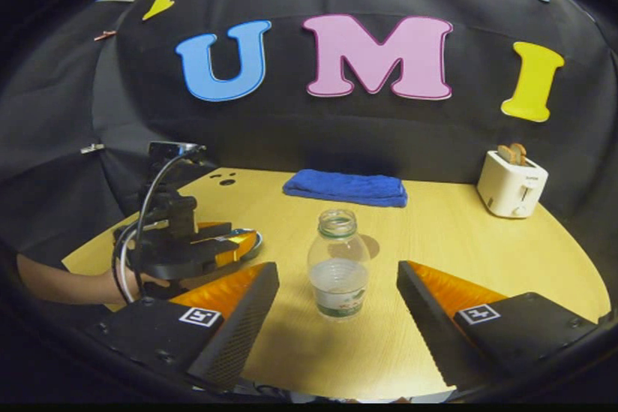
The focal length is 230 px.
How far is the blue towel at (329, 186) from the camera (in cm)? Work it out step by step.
Physical span: about 36.1 cm
Endpoints: (285, 183), (406, 193)
Span in the image = sqrt((406 - 285)^2 + (193 - 183)^2) = 121 px
Distance = focal length * physical span / span in the image = 230 * 36.1 / 121 = 68.6 cm
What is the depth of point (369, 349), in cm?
23.1
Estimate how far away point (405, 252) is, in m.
0.436
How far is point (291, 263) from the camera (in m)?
0.410
